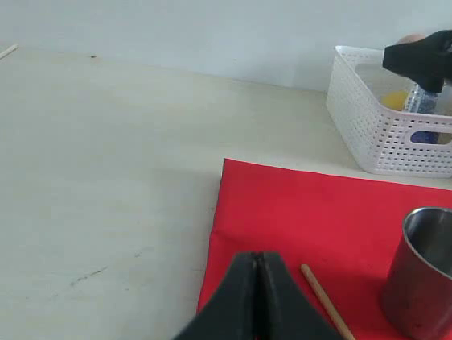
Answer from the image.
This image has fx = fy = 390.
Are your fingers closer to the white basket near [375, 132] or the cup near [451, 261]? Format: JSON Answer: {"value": "cup"}
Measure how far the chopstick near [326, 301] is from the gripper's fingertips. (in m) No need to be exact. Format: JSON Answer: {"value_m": 0.21}
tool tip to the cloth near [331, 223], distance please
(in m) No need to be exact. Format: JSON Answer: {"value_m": 0.28}
